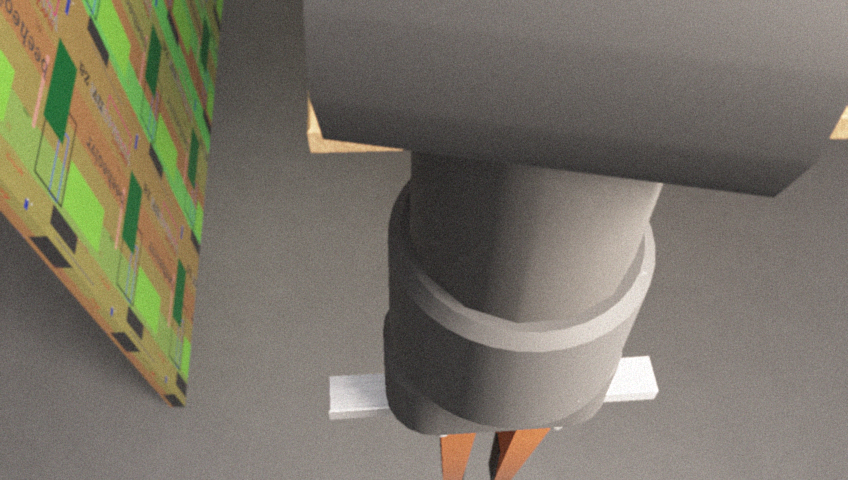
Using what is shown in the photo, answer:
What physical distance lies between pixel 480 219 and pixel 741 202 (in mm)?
1257

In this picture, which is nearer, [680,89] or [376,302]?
[680,89]

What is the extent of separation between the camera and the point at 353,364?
1.17 meters

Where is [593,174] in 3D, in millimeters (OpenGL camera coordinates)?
(28, 11, -139)

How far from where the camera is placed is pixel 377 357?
3.868ft

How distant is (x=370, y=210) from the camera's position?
4.238 ft

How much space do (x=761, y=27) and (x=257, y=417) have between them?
1.10 m

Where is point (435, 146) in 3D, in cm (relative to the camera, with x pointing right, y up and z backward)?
(0.2, 1.5, -13.2)

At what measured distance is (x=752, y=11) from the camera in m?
0.10

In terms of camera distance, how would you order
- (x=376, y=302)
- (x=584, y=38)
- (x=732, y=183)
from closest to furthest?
1. (x=584, y=38)
2. (x=732, y=183)
3. (x=376, y=302)

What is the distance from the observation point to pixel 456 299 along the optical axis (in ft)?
0.59

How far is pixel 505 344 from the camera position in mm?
175

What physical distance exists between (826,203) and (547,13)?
1.35m

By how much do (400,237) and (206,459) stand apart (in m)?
1.00

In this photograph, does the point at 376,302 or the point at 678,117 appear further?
the point at 376,302

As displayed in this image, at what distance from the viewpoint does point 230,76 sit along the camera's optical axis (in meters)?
1.41

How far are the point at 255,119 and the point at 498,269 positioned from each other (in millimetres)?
1258

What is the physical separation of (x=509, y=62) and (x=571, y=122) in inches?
0.53

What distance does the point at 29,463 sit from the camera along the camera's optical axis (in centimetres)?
110.1

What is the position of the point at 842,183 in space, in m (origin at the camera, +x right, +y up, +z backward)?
(0.669, 0.090, -1.329)

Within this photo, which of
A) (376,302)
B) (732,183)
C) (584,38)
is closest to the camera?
(584,38)

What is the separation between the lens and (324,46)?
0.11 meters
